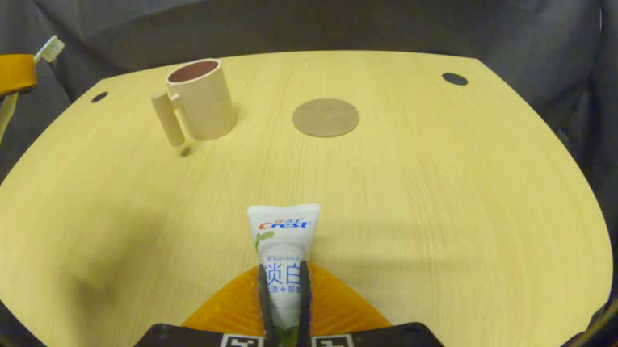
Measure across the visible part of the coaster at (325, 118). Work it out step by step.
True span ≈ 9.4 cm
Edges: (292, 117), (359, 117)
Apparent span = 359 − 292 = 67 px
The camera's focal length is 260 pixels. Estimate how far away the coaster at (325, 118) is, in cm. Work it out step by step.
Distance from the camera = focal length × true span / apparent span = 260 × 9.4 / 67 = 36.5 cm
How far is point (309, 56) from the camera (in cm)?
52.1
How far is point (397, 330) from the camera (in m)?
0.062
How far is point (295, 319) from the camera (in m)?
0.089
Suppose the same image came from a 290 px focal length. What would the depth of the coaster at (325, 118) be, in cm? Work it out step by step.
Distance from the camera = focal length × true span / apparent span = 290 × 9.4 / 67 = 40.7 cm
